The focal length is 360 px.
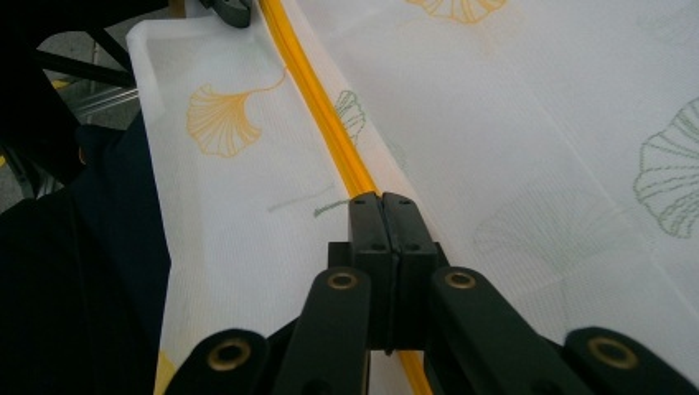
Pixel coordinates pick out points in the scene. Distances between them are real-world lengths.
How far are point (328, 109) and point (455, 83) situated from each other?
5.6 cm

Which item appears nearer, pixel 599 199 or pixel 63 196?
pixel 599 199

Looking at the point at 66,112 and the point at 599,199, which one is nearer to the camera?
the point at 599,199

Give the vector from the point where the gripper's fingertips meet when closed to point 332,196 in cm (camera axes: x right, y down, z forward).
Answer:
(-1.6, -0.7, 3.3)

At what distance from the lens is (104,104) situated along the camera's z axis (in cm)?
119.0

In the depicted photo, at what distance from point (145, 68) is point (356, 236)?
0.185 meters

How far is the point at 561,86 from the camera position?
14.7cm

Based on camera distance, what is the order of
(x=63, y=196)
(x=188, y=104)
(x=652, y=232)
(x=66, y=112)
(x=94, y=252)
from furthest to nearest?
(x=66, y=112) > (x=63, y=196) > (x=94, y=252) > (x=188, y=104) > (x=652, y=232)

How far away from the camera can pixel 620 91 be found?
0.140 metres

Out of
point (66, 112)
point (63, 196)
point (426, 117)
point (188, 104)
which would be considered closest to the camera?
point (426, 117)

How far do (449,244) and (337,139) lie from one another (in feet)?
0.206

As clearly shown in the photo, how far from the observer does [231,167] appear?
16.0 cm

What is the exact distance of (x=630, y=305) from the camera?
110 millimetres

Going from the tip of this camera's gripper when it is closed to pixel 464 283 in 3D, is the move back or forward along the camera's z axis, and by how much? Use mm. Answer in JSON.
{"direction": "back", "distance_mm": 43}

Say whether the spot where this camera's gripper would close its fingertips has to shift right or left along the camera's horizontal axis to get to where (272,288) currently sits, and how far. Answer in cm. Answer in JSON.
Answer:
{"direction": "left", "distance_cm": 3.7}

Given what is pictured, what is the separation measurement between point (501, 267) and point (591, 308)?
0.028 meters

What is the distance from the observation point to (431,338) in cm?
7.3

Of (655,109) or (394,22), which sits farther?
(394,22)

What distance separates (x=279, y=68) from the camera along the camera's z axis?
182 mm

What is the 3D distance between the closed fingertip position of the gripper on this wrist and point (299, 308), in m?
0.043

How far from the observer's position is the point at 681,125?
0.426 feet

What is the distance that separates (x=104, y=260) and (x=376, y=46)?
207mm

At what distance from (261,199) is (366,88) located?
0.069m

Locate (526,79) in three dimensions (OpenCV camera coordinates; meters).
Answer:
(0.075, -0.050, 0.150)

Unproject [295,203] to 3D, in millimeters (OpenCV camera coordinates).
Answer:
(-22, 3, 147)

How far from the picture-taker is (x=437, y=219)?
134 millimetres

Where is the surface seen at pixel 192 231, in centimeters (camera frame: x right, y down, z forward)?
(-6.6, 1.4, 15.1)
